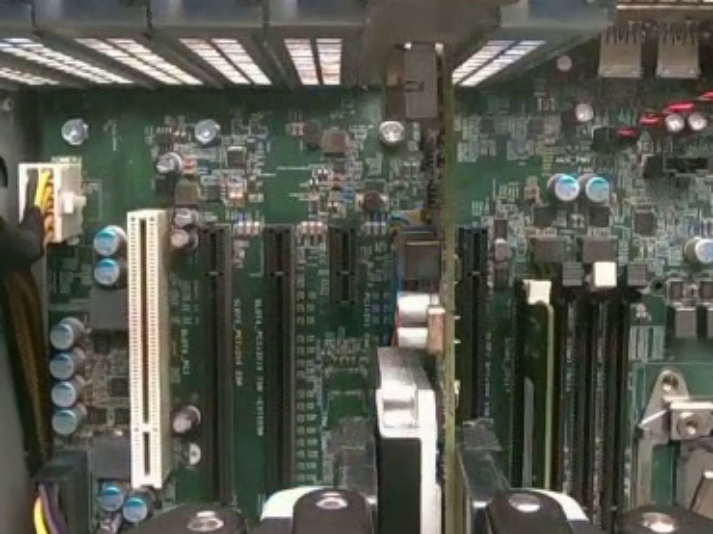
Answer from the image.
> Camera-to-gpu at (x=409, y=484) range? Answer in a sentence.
Relative to the camera, the gpu at (x=409, y=484) sits at a depth of 0.144 m.
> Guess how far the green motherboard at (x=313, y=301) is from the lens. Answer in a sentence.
Seen from the camera, the green motherboard at (x=313, y=301) lies at a depth of 0.246 m.
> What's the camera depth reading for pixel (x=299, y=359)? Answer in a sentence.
In this image, the depth of pixel (x=299, y=359) is roughly 0.249 m.
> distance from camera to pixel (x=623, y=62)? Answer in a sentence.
The camera sees pixel (x=623, y=62) at a depth of 0.223 m.
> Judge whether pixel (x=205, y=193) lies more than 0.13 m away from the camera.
Yes.
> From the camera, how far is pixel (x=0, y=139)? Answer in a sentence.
The estimated depth of pixel (x=0, y=139) from the camera is 0.225 m.
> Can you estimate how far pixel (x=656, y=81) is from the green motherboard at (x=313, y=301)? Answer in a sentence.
The distance from the green motherboard at (x=313, y=301) to pixel (x=656, y=81) is 0.130 m.
